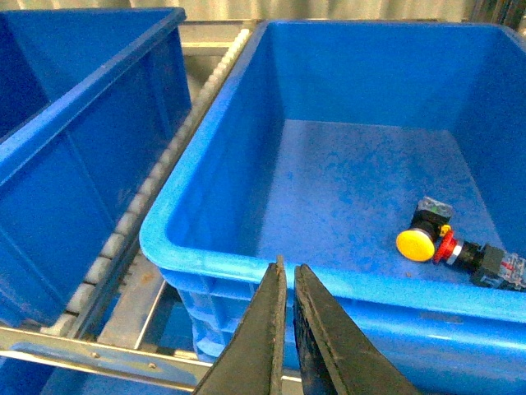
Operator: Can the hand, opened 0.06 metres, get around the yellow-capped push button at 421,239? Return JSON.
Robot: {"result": true}
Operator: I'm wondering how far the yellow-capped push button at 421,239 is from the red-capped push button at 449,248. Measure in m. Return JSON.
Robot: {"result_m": 0.029}
